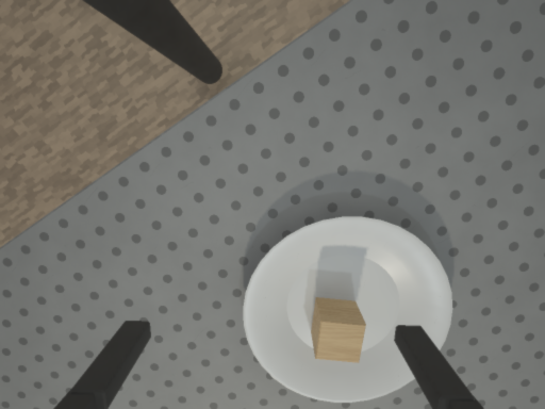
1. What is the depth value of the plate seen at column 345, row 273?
12 inches.
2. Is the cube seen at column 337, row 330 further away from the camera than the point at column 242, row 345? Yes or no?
No.
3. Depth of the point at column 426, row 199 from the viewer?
11 inches.
